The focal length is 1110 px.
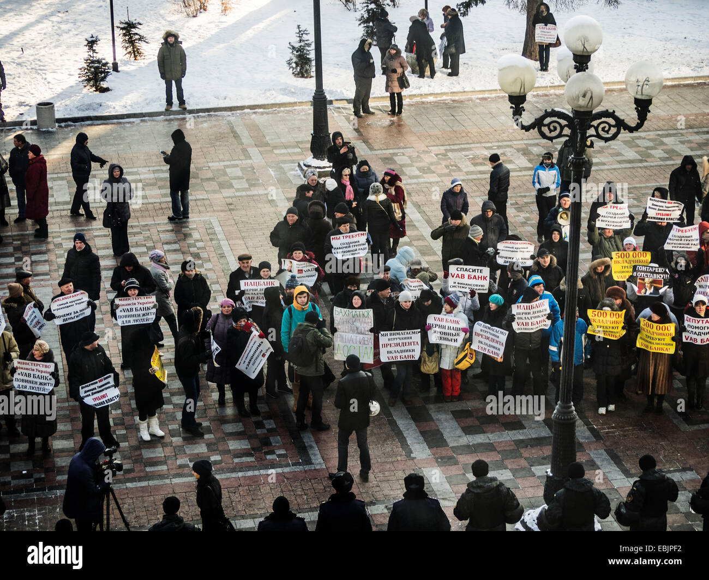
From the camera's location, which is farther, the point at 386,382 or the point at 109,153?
the point at 109,153

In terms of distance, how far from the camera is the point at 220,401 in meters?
14.2

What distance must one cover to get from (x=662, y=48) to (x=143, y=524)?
24.1 metres

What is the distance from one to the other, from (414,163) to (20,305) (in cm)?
1080

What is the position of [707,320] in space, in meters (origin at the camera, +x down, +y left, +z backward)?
(0.37, -4.25, -13.40)

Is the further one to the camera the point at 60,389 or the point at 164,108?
the point at 164,108

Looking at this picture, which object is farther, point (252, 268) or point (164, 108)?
point (164, 108)

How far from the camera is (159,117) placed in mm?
25750

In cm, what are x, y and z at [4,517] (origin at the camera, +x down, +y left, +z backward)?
(243, 373, -1188)

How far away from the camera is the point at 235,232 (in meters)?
19.7

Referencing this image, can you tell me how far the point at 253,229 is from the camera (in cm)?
1977

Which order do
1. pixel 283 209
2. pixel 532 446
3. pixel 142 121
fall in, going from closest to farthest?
pixel 532 446 → pixel 283 209 → pixel 142 121

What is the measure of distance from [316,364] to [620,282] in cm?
465

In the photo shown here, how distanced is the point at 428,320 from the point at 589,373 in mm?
2508

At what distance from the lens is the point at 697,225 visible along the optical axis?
16172 millimetres

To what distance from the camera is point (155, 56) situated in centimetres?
2961

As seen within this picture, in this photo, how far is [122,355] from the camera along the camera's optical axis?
15.0m

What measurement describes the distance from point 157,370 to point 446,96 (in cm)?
1605

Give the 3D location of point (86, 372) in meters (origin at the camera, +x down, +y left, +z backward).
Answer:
(0.93, 3.03, -12.60)

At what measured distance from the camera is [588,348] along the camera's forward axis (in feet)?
47.2

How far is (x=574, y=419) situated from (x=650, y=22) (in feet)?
82.0

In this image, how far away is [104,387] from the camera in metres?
12.7

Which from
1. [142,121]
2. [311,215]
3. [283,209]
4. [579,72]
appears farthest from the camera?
[142,121]
